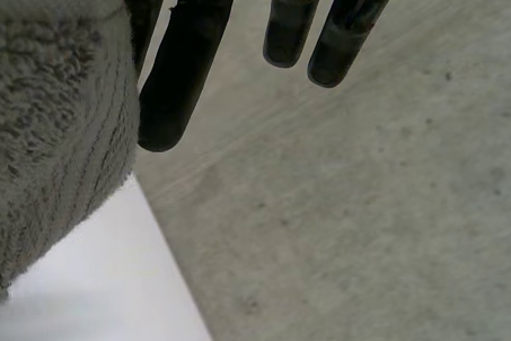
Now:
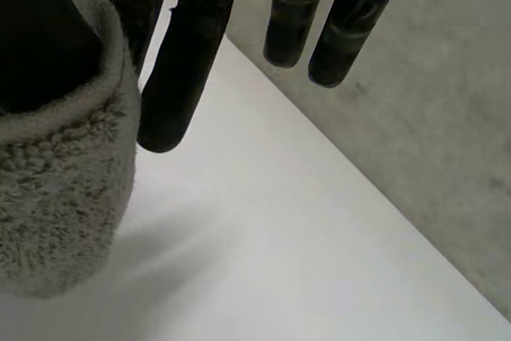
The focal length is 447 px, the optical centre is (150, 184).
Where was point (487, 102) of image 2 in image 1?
out of view
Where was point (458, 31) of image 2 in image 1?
[352, 286]
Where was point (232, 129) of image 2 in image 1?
[103, 331]
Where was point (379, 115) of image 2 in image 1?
[266, 338]
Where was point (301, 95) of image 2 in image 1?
[200, 288]
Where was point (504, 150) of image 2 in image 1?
out of view
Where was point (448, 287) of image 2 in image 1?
out of view
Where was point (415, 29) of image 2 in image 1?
[316, 269]
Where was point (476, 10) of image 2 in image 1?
[370, 273]
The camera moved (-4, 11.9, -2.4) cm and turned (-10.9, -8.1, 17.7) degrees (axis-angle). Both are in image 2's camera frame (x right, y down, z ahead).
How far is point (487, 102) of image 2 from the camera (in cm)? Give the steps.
Match in image 1: out of view, so can't triangulate
Estimated depth ≈ 53.6 cm
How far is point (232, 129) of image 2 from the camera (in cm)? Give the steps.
Match in image 1: (103, 331)
Lens distortion: small
Corrected for the turn = (103, 331) rotated by (10.9, 8.1, -17.7) degrees = (198, 240)
Disparity in y = 240 - 129 = 111 px
Pixels from centre = 240 - 184 = 56 px
Depth = (focal length · move down - pixels from centre · move ahead) / disparity = (447 · 11.9 - 56 · (-2.4)) / 111 = (5319.3 - (-134.4)) / 111 = 5453.7 / 111 = 49.1 cm
